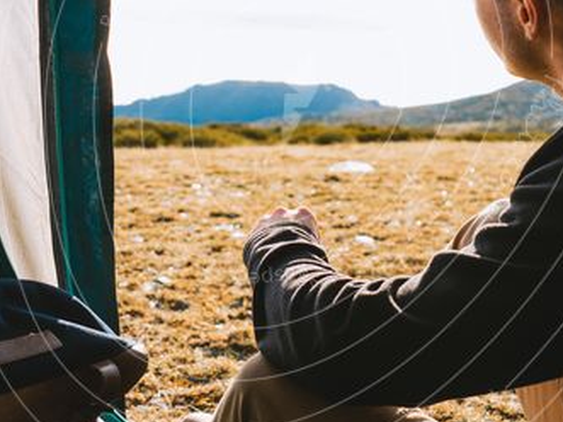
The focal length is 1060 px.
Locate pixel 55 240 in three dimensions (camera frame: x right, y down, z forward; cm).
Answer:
(-43, 6, 201)

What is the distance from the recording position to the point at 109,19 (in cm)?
195

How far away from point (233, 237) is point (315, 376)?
8.97 feet

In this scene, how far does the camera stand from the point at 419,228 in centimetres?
413

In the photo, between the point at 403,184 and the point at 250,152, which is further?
the point at 250,152

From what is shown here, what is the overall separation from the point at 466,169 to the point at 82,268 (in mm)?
3466

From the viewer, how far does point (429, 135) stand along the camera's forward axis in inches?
256

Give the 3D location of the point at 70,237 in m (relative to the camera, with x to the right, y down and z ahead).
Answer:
(-0.40, 0.05, 2.02)

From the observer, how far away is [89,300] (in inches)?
80.4

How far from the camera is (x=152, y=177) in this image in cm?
522

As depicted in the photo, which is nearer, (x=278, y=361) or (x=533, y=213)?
(x=533, y=213)

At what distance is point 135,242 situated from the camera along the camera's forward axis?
156 inches

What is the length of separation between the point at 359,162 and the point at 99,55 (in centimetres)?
349

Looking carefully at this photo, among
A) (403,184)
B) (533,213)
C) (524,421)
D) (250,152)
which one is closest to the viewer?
(533,213)

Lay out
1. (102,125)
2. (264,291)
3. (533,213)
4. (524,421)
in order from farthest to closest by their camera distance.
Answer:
(524,421)
(102,125)
(264,291)
(533,213)

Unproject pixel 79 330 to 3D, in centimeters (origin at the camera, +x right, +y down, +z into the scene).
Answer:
(-28, 16, 148)

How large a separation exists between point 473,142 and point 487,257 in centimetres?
514

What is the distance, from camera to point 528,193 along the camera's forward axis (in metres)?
1.14

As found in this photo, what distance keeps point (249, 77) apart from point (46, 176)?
6.65 feet

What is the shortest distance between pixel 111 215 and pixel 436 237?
7.11ft

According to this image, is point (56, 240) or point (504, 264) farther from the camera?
point (56, 240)

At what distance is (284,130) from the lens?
6436mm

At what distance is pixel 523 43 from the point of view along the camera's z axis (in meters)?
1.36
